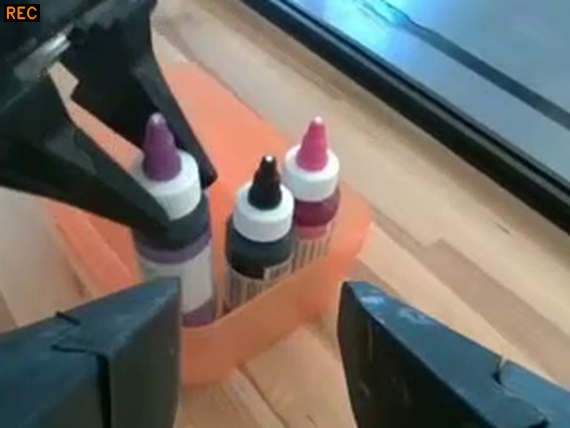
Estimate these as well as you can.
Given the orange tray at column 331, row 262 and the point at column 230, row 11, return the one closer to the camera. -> The orange tray at column 331, row 262
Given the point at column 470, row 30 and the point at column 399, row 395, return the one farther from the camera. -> The point at column 470, row 30
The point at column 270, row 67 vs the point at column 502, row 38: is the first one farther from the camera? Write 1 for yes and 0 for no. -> 0
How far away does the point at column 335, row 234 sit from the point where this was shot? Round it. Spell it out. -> Thirty-four centimetres
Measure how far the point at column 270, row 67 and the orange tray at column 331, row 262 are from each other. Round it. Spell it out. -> Twenty-five centimetres
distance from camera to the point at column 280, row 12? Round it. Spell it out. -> Fifty-eight centimetres
